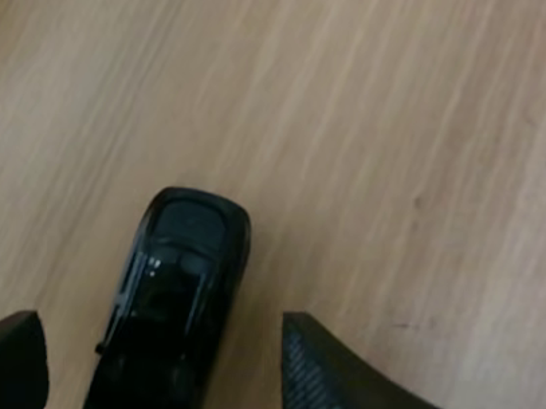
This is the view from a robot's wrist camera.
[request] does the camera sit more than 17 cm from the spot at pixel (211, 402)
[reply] no
